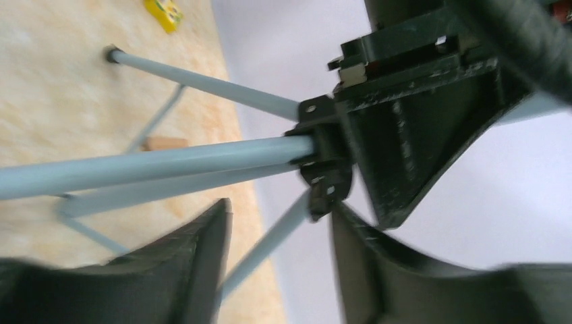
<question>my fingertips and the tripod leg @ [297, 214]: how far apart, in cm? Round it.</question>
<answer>4</answer>
